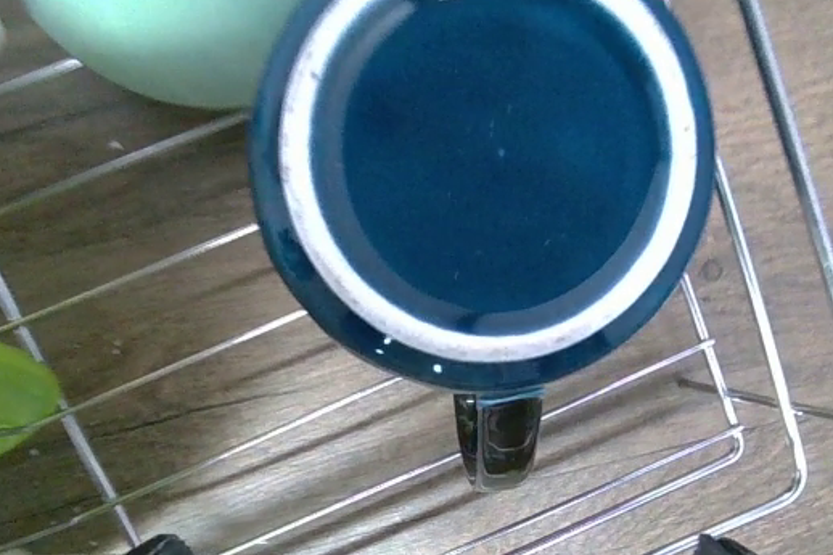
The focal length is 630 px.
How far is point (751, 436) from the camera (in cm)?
23.5
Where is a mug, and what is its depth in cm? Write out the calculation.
Position in the image: (481, 148)
Endpoints: (321, 327), (660, 1)
Apparent size = √((660 - 321)² + (327 - 1)²) = 470 px
Real size ≈ 7.9 cm
Distance = focal length × real size / apparent size = 630 × 7.9 / 470 = 10.6 cm
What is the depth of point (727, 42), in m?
0.213
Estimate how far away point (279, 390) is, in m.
0.218
